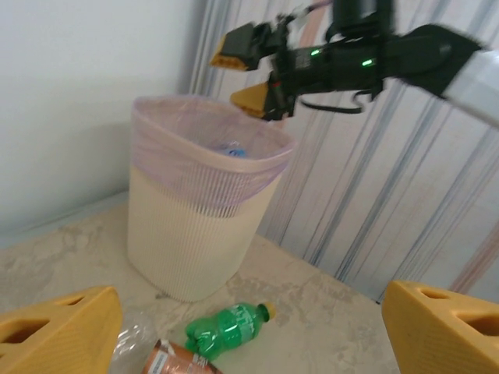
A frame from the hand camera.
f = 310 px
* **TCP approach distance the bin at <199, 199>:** 31.4 cm
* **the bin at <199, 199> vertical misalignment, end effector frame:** 13.8 cm down
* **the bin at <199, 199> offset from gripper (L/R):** 7.0 cm to the left
